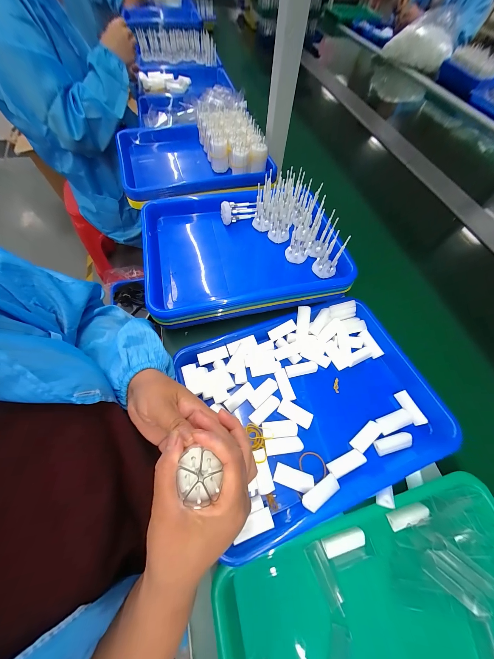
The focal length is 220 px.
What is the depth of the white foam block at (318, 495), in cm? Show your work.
Edge pixels: (304, 507), (337, 479)
True size ~ 4.9 cm
Size in the image = sqrt((337 - 304)**2 + (507 - 479)**2) = 43 px
Depth = focal length * true size / size in the image = 220 * 4.9 / 43 = 25.1 cm
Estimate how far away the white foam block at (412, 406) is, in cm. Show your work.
Edge pixels: (399, 391), (422, 425)
True size ~ 5.7 cm
Size in the image = sqrt((422 - 399)**2 + (425 - 391)**2) = 41 px
Depth = focal length * true size / size in the image = 220 * 5.7 / 41 = 30.6 cm
